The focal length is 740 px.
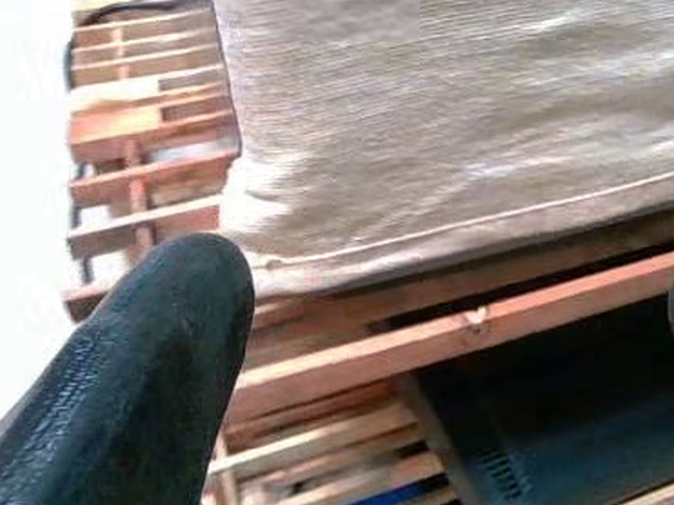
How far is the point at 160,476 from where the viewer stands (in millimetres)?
72

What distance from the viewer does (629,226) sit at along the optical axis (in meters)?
0.306

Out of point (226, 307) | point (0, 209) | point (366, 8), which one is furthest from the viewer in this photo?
point (0, 209)

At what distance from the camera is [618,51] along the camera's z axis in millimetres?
224

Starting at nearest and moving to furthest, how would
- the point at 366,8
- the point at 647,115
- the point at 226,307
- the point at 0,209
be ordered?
1. the point at 226,307
2. the point at 366,8
3. the point at 647,115
4. the point at 0,209

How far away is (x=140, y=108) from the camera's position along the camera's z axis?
46.3cm

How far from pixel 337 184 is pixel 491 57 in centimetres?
6.3

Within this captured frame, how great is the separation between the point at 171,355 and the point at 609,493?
377 mm

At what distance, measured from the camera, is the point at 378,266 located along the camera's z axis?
0.860ft

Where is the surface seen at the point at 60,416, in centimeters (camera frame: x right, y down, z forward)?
(-2.3, 1.4, 6.4)

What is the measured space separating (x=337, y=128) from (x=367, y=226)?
0.043 meters

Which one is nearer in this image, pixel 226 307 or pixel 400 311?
pixel 226 307

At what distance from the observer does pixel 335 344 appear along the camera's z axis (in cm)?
29.4

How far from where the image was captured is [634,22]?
219 millimetres

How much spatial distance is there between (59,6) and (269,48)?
49.7 centimetres

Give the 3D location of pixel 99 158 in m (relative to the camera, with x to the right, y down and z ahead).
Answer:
(-0.137, -0.055, 0.435)

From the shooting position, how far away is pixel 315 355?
0.291 metres

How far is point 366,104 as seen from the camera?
0.215 metres

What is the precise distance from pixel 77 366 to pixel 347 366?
22.6 centimetres

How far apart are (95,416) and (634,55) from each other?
0.703ft

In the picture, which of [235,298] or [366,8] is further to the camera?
[366,8]

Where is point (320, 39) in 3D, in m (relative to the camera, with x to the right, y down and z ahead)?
(-0.005, -0.060, 0.201)
